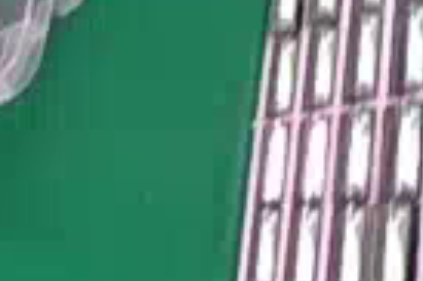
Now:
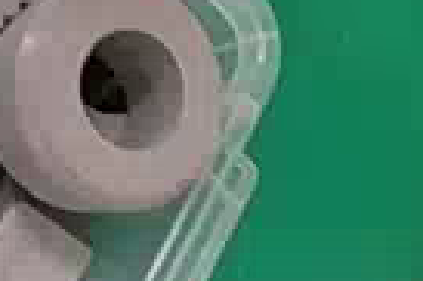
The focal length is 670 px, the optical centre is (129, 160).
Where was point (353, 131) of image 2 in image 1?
out of view
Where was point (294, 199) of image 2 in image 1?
out of view
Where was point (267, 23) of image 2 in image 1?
out of view
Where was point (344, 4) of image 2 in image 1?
out of view
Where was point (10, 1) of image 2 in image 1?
out of view
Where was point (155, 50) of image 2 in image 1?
out of view
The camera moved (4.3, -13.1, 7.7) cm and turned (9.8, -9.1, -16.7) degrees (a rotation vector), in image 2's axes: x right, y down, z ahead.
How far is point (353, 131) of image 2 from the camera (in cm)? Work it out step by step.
Match in image 1: out of view, so can't triangulate
Depth ≈ 56.0 cm
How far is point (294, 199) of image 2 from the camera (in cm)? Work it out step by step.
Match in image 1: out of view, so can't triangulate
Depth ≈ 52.4 cm
